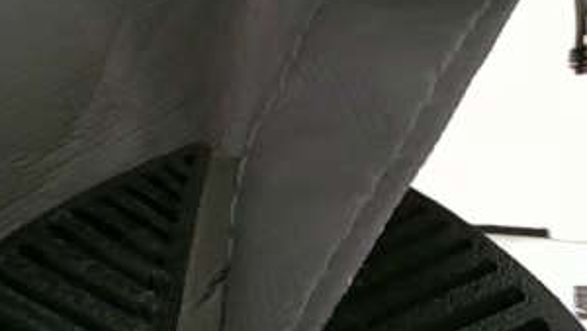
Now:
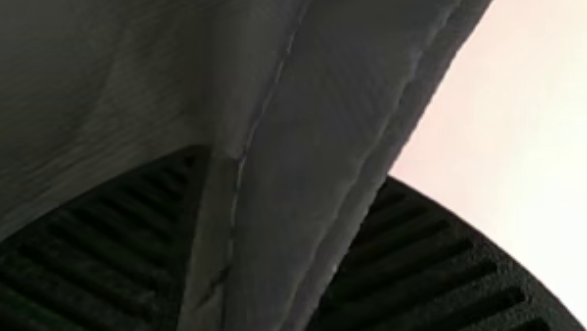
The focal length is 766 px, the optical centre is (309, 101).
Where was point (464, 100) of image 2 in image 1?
[467, 103]
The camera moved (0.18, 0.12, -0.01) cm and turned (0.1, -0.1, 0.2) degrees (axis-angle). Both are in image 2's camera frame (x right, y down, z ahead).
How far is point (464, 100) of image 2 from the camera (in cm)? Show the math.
In image 1: (467, 103)
Lens distortion: small
Without the rotation = (467, 103) rotated by (-0.1, 0.1, -0.2) degrees = (468, 104)
Shift in x = 468 - 464 = 4 px, too small to triangulate
Depth by eye ~ 37.6 cm
